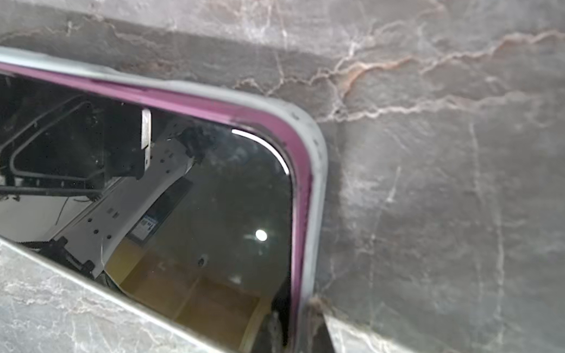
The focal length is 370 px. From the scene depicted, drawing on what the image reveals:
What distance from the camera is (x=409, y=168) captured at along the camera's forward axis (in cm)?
8.3

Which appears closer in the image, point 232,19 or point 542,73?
point 542,73

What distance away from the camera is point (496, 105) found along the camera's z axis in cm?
7.1

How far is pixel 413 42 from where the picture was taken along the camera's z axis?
0.073 meters

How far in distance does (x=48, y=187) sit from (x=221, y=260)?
6.8 cm

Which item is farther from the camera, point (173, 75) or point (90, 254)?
point (90, 254)

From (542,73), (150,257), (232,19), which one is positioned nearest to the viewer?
(542,73)

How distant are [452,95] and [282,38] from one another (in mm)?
39

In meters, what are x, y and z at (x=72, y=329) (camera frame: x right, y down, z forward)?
(-0.090, 0.060, 0.171)

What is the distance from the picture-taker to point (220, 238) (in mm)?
108

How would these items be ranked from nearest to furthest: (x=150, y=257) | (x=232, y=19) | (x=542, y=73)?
1. (x=542, y=73)
2. (x=232, y=19)
3. (x=150, y=257)

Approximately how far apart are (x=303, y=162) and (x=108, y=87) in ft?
0.189

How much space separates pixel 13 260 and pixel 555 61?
0.689ft

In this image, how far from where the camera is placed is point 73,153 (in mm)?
119

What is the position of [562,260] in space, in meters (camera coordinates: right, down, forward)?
(0.057, 0.016, 0.076)

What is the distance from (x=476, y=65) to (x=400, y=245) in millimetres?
42

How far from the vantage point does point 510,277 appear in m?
0.082

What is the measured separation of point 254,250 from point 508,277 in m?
0.061

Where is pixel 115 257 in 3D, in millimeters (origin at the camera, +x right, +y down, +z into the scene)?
(-55, 24, 128)

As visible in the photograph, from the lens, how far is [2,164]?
0.438 feet

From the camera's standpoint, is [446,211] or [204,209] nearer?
[446,211]

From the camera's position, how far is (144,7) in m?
0.098

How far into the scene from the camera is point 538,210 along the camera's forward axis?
75 mm
